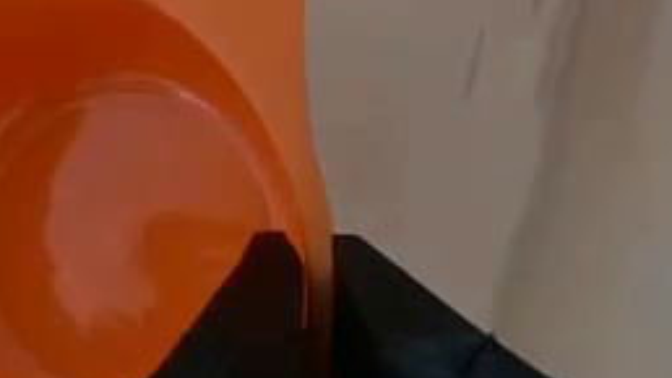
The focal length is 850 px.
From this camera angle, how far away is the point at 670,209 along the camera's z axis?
0.689 feet

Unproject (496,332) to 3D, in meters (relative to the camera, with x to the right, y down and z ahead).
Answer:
(0.037, 0.033, 0.204)

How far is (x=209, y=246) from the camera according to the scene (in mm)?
129

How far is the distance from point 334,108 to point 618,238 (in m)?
0.08

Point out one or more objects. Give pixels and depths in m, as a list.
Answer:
- orange cup [24,222]: 0.130 m

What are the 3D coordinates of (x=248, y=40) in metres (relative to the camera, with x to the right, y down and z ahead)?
(-0.010, -0.017, 0.097)

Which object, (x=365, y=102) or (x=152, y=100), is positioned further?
(x=365, y=102)

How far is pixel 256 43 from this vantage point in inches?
3.82

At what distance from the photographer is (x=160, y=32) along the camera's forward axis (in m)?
0.10

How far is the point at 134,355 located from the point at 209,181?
1.17 inches

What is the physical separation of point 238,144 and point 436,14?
0.07 meters

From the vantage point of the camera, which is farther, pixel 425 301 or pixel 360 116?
pixel 360 116

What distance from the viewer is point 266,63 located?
9.7cm

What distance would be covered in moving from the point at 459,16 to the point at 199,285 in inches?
3.53

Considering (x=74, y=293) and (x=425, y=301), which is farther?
(x=74, y=293)

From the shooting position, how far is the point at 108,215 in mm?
130

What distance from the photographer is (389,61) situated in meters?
0.18

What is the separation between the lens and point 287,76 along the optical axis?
3.83 inches
